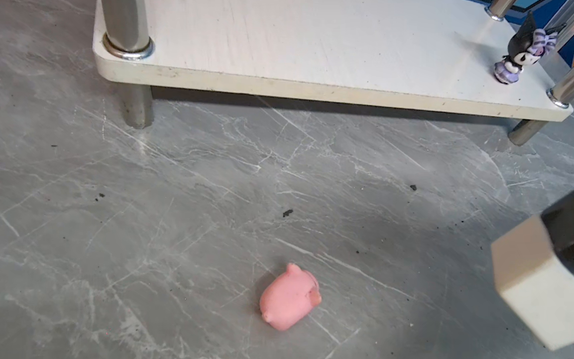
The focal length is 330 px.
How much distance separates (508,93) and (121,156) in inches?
15.35

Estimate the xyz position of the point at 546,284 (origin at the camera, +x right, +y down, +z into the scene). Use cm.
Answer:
(7.7, 2.9, 9.1)

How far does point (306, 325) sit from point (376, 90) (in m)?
0.19

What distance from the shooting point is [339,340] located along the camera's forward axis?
23.0 centimetres

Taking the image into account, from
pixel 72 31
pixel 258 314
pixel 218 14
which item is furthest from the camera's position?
pixel 72 31

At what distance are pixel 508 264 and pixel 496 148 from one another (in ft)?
1.24

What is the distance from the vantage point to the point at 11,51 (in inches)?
11.86

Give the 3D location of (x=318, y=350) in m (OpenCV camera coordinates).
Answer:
(0.022, 0.112, 0.223)

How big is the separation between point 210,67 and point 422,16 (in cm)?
28.6

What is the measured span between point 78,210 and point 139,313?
0.08 metres

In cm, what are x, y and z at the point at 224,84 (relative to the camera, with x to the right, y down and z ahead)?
(-4.6, -6.5, 26.2)

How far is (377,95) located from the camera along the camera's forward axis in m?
0.30

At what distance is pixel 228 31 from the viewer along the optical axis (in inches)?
11.21

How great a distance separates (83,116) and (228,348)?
204 millimetres

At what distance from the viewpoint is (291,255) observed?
260mm

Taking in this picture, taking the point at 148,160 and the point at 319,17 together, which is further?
the point at 319,17

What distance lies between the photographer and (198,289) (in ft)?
0.75

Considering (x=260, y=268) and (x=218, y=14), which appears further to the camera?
(x=218, y=14)

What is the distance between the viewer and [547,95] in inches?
15.34

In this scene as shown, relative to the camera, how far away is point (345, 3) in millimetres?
368

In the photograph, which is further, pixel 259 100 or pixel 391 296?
pixel 259 100

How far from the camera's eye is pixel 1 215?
225mm

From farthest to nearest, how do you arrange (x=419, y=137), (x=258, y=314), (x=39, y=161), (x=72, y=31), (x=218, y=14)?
(x=419, y=137)
(x=72, y=31)
(x=218, y=14)
(x=39, y=161)
(x=258, y=314)
